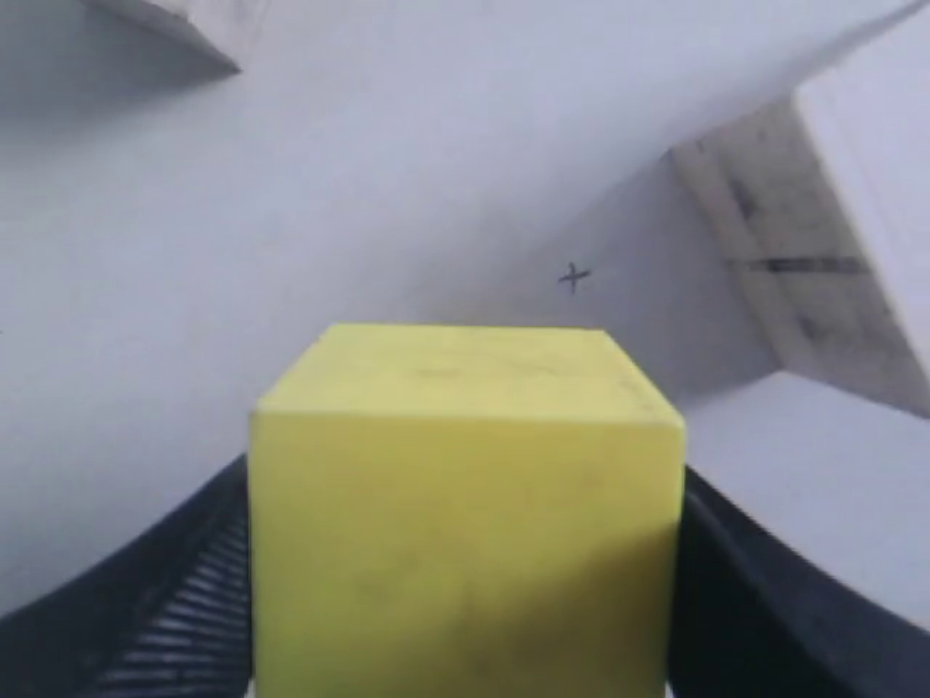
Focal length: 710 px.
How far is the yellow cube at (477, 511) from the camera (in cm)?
9.6
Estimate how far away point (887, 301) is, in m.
0.15
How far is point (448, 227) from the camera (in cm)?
22.3
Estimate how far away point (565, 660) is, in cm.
10.1
